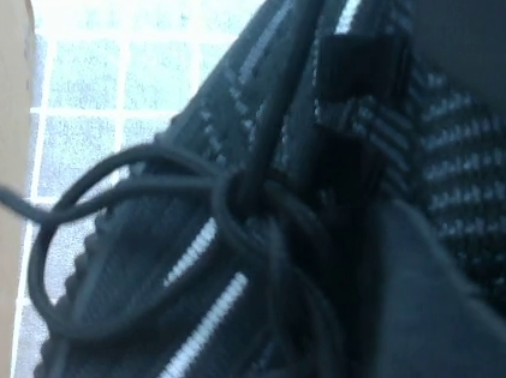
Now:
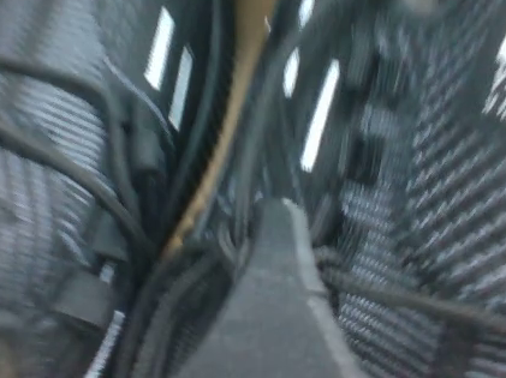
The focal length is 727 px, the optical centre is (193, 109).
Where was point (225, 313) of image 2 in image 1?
on the gripper
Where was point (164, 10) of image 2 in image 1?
out of view
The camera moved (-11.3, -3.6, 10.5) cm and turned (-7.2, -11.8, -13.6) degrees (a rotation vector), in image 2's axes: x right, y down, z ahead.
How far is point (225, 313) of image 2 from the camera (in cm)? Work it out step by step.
Match in image 1: it moves with the camera, so can't triangulate
Depth ~ 7.7 cm
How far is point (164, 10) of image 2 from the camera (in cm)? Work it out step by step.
Match in image 1: out of view, so can't triangulate
Depth ~ 22.2 cm
